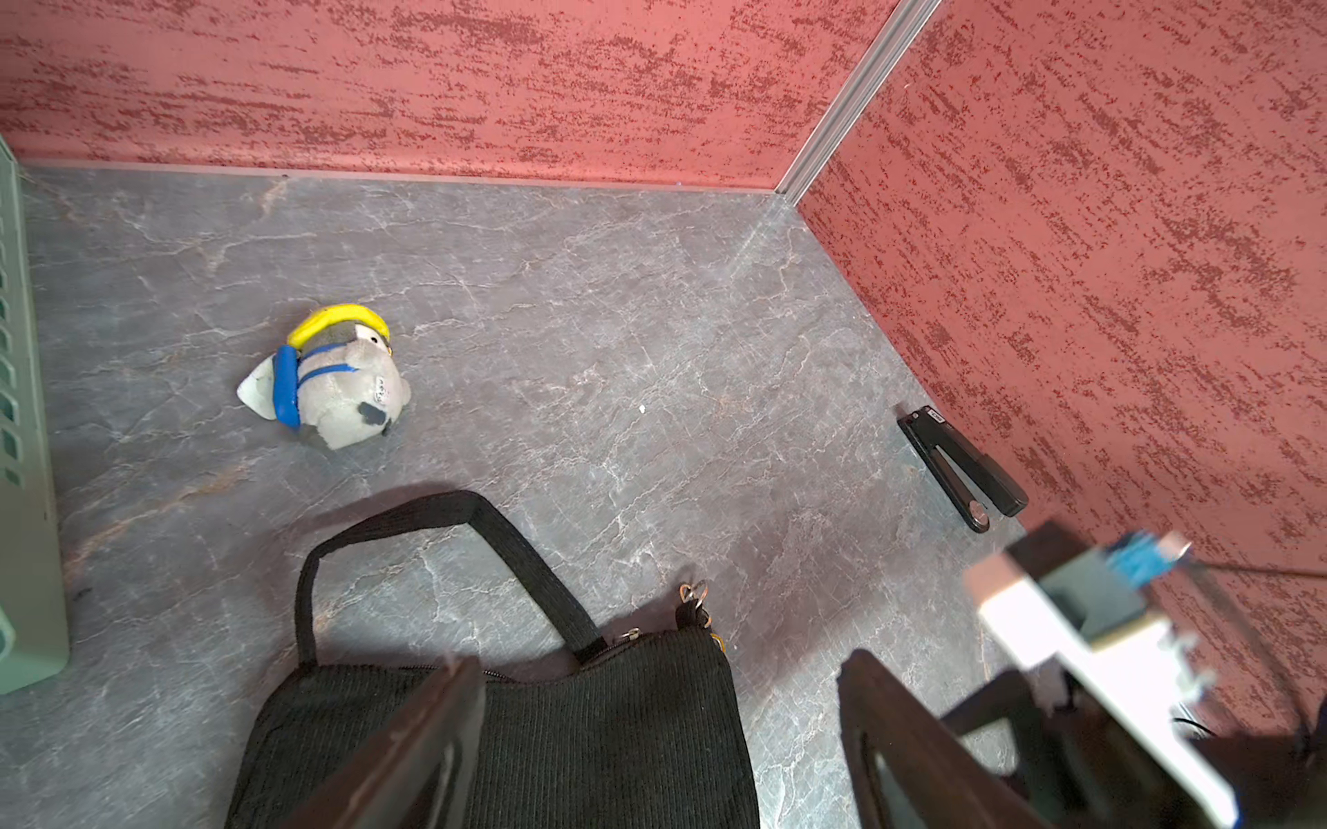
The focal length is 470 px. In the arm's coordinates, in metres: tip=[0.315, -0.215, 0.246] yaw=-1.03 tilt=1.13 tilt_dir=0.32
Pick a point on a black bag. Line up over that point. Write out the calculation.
Black bag: pixel (610, 747)
Spot straight below the gripper: (498, 730)
Error right in the picture ~ 0.064 m
Error up in the picture ~ -0.007 m
Picture right, in the arm's axes = (cos(yaw), sin(yaw)) = (cos(-1.03), sin(-1.03)) = (0.515, -0.857)
Picture up, in the arm's axes = (-sin(yaw), cos(yaw)) = (0.857, 0.515)
Move = error right * picture right + error up * picture up = 0.064 * (0.515, -0.857) + (-0.007) * (0.857, 0.515) = (0.027, -0.058) m
Goal = tip + move = (0.315, -0.215) + (0.027, -0.058) = (0.342, -0.273) m
Length of the move = sqrt(0.027**2 + (-0.058)**2) = 0.064 m
Lined up before the move (within 0.02 m)? 0.064 >= 0.02, so no
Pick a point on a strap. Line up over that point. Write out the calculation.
Strap: pixel (449, 508)
Spot straight below the gripper: (498, 730)
Error right in the picture ~ -0.052 m
Error up in the picture ~ 0.117 m
Picture right, in the arm's axes = (cos(yaw), sin(yaw)) = (cos(-1.03), sin(-1.03)) = (0.515, -0.857)
Picture up, in the arm's axes = (-sin(yaw), cos(yaw)) = (0.857, 0.515)
Move = error right * picture right + error up * picture up = -0.052 * (0.515, -0.857) + 0.117 * (0.857, 0.515) = (0.073, 0.105) m
Goal = tip + move = (0.315, -0.215) + (0.073, 0.105) = (0.388, -0.110) m
Length of the move = sqrt(0.073**2 + 0.105**2) = 0.128 m
Lined up before the move (within 0.02 m)? 0.128 >= 0.02, so no
